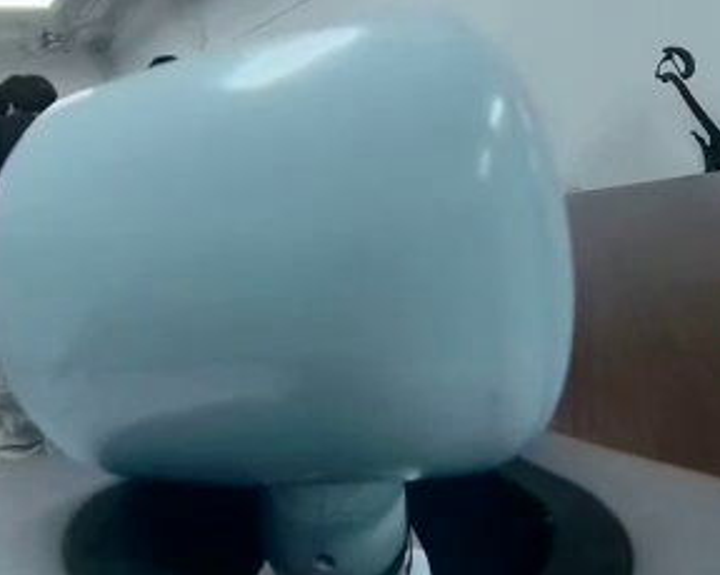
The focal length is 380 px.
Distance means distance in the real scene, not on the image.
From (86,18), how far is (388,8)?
3.21 m

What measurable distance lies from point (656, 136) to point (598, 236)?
2116 mm

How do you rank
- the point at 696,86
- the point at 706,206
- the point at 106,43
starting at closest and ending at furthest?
the point at 706,206 → the point at 696,86 → the point at 106,43

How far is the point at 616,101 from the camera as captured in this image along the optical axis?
1.77 meters

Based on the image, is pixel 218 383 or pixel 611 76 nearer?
pixel 218 383

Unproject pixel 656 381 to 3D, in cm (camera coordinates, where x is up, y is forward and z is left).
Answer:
(-6.0, 19.0, -17.2)

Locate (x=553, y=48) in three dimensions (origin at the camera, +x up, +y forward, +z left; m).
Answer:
(1.367, 1.802, -1.163)

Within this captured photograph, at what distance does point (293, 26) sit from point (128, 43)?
2598 mm

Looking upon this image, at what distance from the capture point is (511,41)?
189.8 centimetres

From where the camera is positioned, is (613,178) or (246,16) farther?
(246,16)

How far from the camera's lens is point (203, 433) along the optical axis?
0.188ft

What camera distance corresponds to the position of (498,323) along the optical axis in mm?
52

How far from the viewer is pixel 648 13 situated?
1449 millimetres

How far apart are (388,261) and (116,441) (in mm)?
58

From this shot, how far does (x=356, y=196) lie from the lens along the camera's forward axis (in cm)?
4.8

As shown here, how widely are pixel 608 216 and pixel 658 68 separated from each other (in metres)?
1.74

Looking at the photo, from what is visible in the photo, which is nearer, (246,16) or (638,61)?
(638,61)

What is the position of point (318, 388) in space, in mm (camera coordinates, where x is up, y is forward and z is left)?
(-14, 53, 6)

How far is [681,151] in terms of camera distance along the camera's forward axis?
5.551 feet

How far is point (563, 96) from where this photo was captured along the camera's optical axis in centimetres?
190.2

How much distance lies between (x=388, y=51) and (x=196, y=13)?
13.529 feet

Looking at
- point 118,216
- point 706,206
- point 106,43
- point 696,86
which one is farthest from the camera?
point 106,43

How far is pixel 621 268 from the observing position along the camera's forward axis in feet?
1.02
